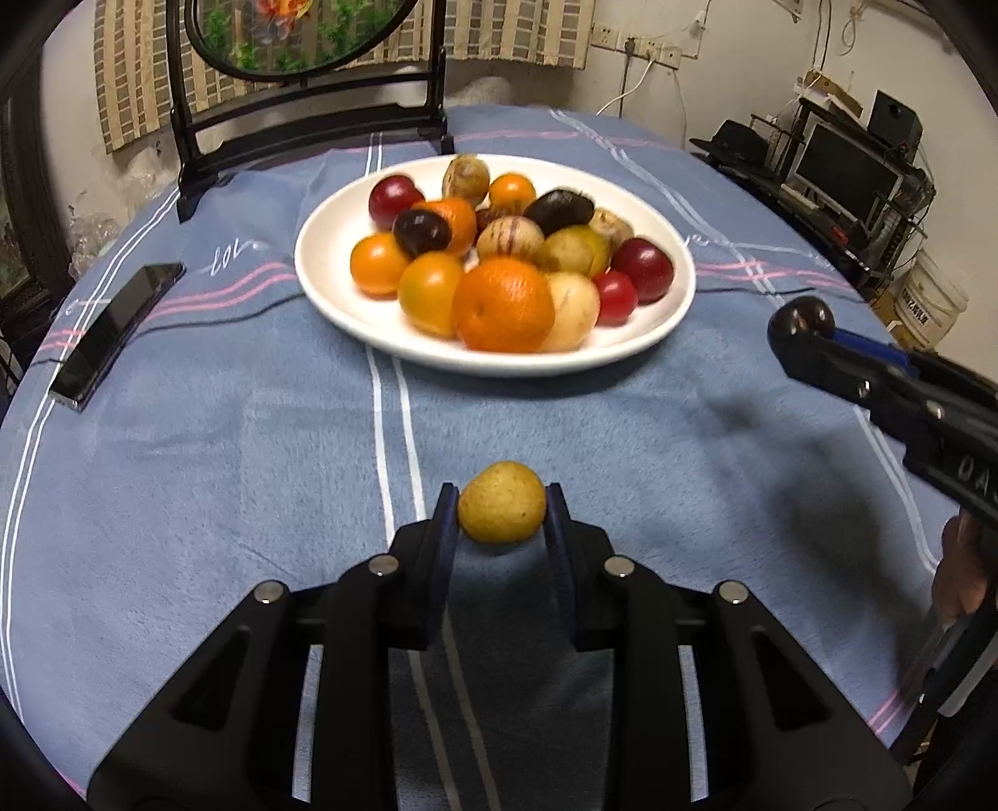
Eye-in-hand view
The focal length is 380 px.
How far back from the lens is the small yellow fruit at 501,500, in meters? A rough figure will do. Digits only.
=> 0.11
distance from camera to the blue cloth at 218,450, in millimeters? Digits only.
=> 147
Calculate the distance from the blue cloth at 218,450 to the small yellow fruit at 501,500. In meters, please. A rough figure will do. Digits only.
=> 0.14
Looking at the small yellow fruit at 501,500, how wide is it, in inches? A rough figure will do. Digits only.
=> 1
